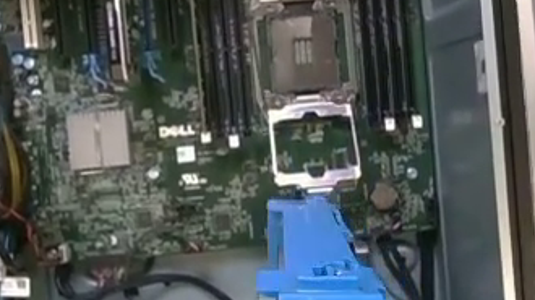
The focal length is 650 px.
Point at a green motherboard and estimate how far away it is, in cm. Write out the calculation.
Location: (221, 49)
Opposite edges: (12, 65), (421, 25)
Apparent span = sqrt((421 - 12)^2 + (65 - 25)^2) = 411 px
Physical span: about 30.8 cm
Distance = focal length * physical span / apparent span = 650 * 30.8 / 411 = 48.7 cm
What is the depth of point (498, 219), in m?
0.344
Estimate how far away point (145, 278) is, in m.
0.497
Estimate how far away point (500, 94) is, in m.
0.339
